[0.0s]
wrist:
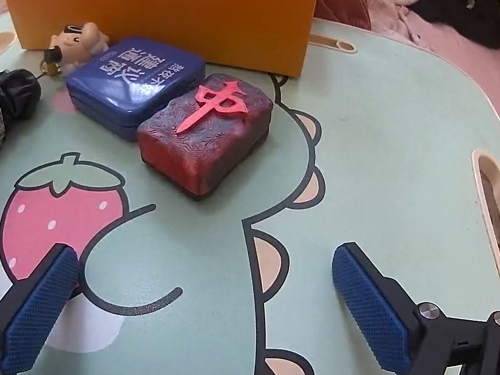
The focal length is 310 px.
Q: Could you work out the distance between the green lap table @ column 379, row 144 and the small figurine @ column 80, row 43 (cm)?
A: 19.7 cm
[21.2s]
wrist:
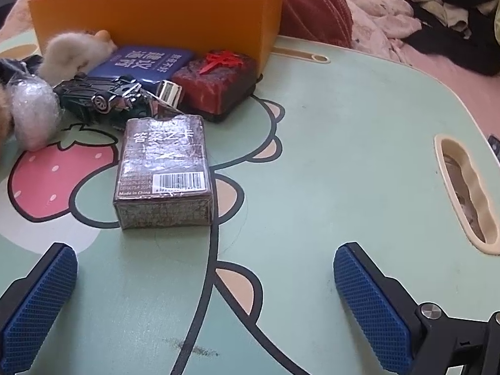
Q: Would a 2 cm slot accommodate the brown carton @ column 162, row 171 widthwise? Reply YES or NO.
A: NO
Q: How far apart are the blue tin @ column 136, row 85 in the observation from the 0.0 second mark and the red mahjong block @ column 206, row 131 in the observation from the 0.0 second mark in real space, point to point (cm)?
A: 5.3 cm
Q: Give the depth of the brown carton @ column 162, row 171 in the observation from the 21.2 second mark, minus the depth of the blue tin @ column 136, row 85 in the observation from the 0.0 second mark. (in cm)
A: -2.8 cm
